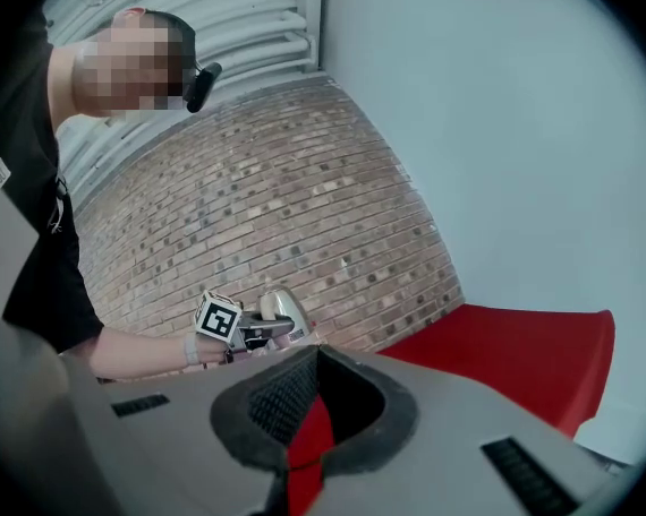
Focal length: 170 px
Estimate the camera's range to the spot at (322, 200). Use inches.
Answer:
The depth is 29.7 inches.
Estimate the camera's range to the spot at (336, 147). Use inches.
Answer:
About 32.1 inches.
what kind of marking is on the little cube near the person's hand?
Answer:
black and white square fiducial marker
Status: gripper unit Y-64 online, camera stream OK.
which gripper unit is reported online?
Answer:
The unit reported online is Y-64.
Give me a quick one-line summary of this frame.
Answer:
A fisheye wrist view shows a person in dark clothes with a blurred face, holding a device with a marker cube, with a brick-patterned surface, a pale wall and something red nearby.
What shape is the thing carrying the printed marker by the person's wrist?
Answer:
It's shaped like a cube.
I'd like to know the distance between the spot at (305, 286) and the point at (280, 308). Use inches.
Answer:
Straight line: 10.2 inches.
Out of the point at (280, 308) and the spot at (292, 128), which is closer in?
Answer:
Looks like the point at (280, 308).
